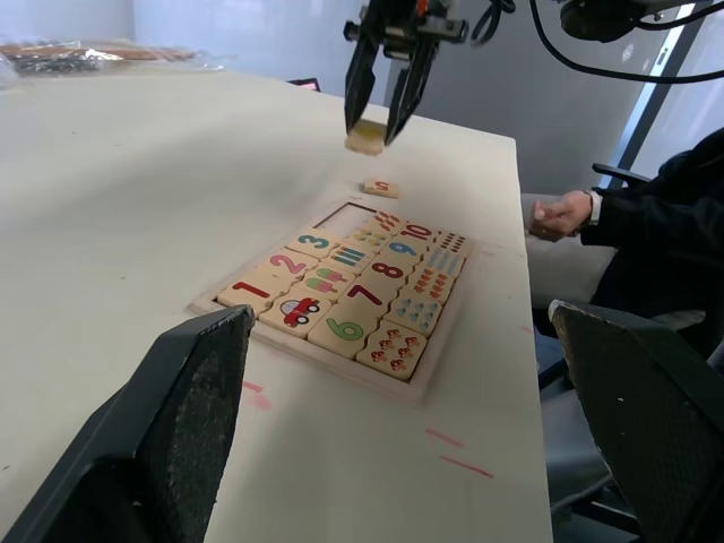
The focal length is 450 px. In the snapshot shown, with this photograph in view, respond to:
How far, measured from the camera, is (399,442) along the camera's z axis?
0.186 metres

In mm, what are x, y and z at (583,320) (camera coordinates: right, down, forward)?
(46, 10, 92)

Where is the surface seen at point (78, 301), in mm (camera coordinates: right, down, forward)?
(-143, 15, 221)

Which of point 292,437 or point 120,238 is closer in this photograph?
point 292,437

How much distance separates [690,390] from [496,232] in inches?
13.98

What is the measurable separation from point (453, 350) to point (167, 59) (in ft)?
2.522

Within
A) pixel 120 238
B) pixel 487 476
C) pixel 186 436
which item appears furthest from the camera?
pixel 120 238

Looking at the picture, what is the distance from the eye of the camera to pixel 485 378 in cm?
23.3

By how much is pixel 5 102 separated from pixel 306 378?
0.482 metres

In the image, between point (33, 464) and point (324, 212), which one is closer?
point (33, 464)

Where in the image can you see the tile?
(363, 138)

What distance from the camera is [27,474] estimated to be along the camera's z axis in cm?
14.6

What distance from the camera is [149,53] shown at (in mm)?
760

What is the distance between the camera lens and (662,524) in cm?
6.8

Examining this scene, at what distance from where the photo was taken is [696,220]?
0.839m

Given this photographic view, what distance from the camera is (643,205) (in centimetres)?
87.2

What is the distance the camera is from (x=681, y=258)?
2.811 ft
